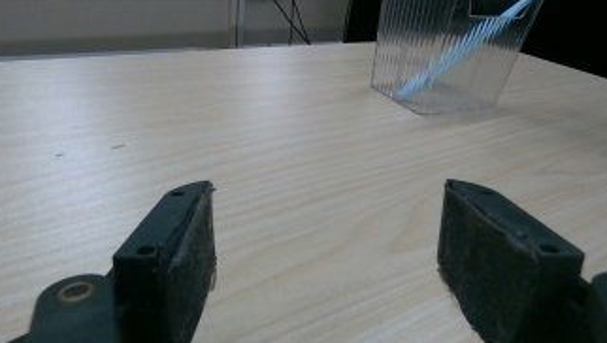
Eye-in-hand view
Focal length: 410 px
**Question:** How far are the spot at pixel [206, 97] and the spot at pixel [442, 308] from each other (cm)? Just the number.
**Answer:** 25.2

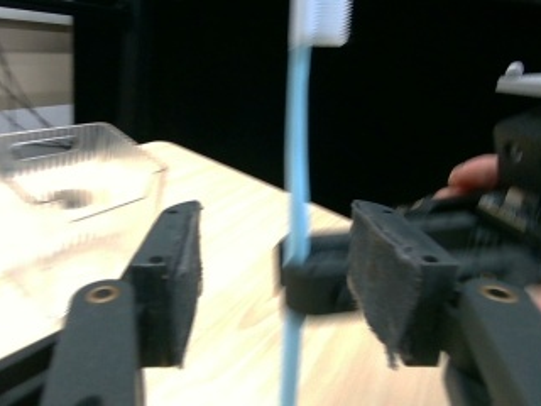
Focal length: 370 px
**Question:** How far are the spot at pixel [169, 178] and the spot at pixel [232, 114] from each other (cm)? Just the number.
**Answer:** 55.6

